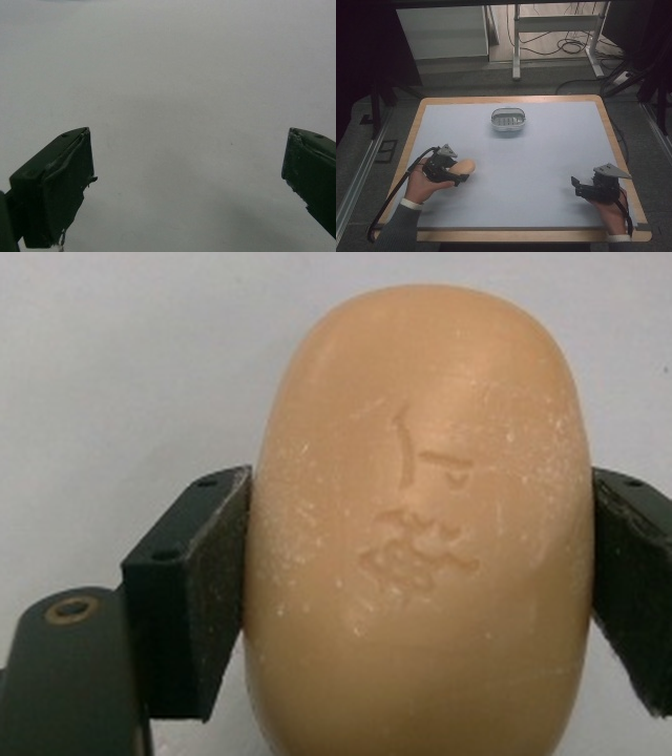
Point <660, 697> and the tan soap bar at <417, 552> sit about 42 mm from each other.
Between the tan soap bar at <417, 552> and point <103, 457>, the one that comes first in depth is the tan soap bar at <417, 552>.
Of point <540, 256> and point <450, 559>, nearest the camera position is point <450, 559>.
The camera is separated from point <660, 697> by 75 mm.
The distance from the camera to point <463, 278> is 184 mm.
Point <205, 532> has a depth from the camera of 82 mm.
The distance from the camera to point <270, 370> is 175 mm.
